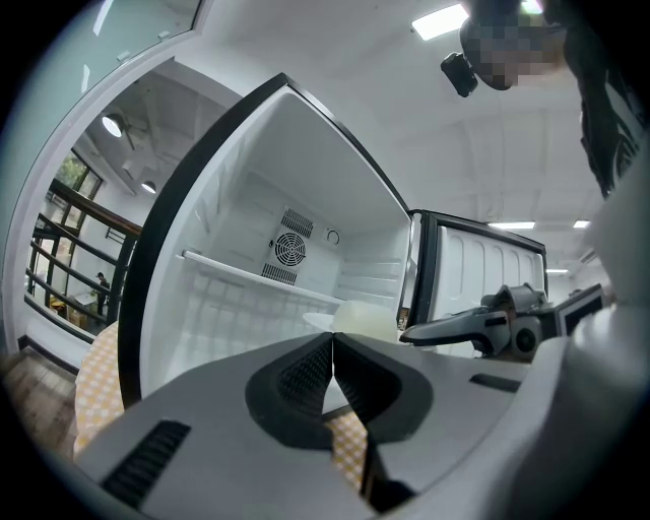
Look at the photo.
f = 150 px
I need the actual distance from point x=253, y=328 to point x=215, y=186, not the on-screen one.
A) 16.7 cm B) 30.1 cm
B)

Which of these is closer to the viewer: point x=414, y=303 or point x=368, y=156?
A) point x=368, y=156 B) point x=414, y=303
A)

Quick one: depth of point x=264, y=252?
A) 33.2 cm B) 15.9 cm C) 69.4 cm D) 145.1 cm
A)

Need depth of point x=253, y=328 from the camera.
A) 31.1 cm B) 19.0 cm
A)

